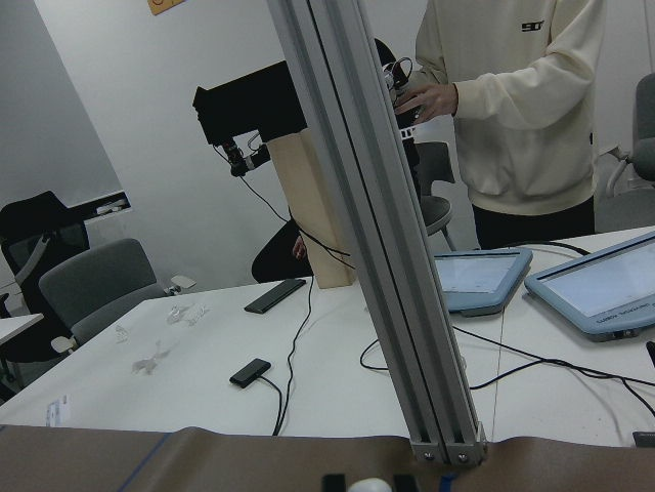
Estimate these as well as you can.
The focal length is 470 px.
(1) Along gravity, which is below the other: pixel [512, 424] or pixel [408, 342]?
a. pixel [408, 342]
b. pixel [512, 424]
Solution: b.
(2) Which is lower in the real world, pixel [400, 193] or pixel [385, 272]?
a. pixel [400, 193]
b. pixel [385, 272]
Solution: b.
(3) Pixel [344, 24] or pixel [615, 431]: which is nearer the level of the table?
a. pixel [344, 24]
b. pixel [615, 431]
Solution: b.
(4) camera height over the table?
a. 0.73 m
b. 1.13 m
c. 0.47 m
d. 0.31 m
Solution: c.
